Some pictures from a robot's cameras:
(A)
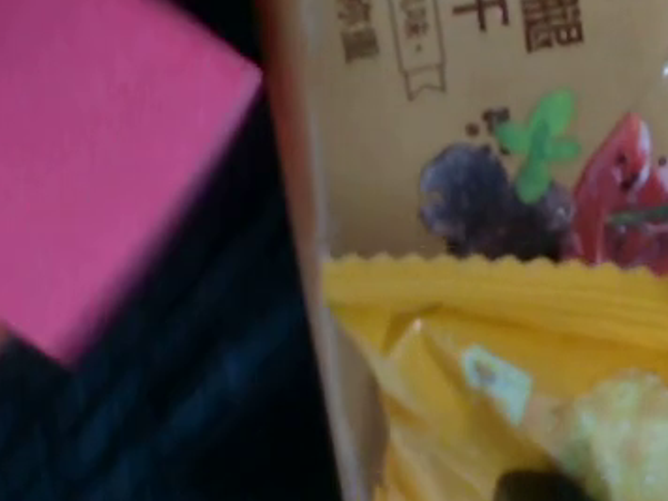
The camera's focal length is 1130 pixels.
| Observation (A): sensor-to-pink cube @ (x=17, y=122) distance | 119 millimeters |
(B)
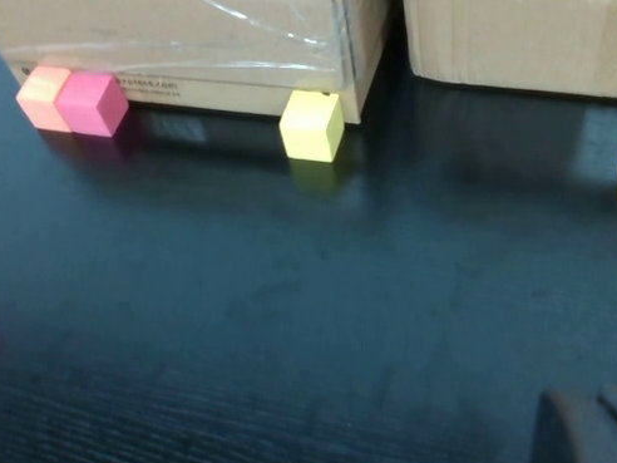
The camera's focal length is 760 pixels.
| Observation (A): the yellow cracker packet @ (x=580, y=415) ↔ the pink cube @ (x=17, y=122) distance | 65 millimeters |
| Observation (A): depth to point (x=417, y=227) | 134 millimeters |
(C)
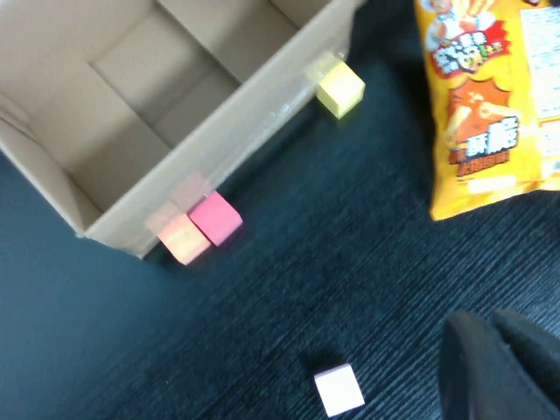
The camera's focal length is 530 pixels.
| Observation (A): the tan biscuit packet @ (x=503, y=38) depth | 130 millimeters |
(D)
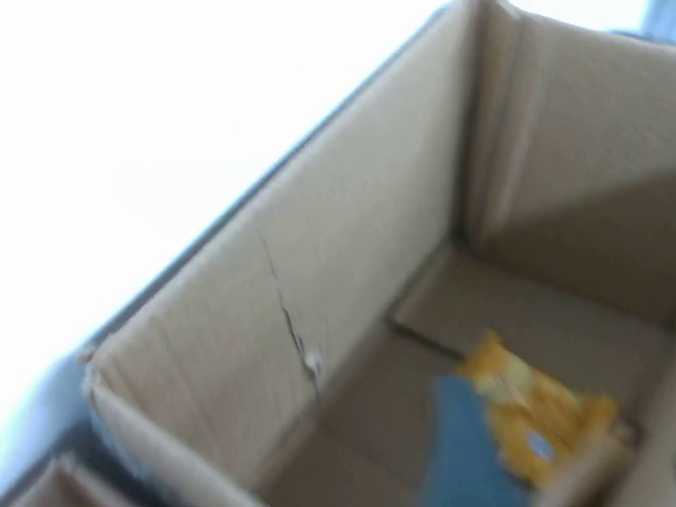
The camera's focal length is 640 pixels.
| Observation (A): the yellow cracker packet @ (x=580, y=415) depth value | 109 millimeters |
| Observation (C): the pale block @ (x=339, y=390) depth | 486 millimeters |
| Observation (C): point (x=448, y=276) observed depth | 528 millimeters |
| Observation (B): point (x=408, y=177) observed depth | 536 millimeters |
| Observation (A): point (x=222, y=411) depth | 159 millimeters |
